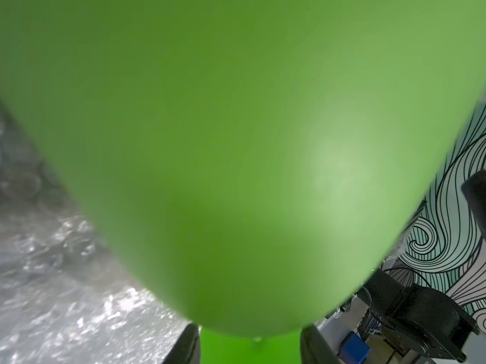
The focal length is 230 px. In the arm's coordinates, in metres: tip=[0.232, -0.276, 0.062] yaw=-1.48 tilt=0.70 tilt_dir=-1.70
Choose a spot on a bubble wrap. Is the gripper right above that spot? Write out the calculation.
Bubble wrap: pixel (43, 326)
Going straight down, the gripper lands at: (189, 254)
Error right in the picture ≈ -0.064 m
Error up in the picture ≈ 0.003 m
Picture right, in the arm's axes = (cos(yaw), sin(yaw)) = (cos(-1.48), sin(-1.48)) = (0.091, -0.996)
Picture up, in the arm's axes = (-sin(yaw), cos(yaw)) = (0.996, 0.091)
Move = error right × picture right + error up × picture up = -0.064 × (0.091, -0.996) + 0.003 × (0.996, 0.091) = (-0.003, 0.064) m
Target = tip + move = (0.232, -0.276) + (-0.003, 0.064) = (0.229, -0.212) m
Distance to move = √((-0.003)² + 0.064²) = 0.064 m
Lined up (within 0.02 m)? 0.064 ≥ 0.02, so no
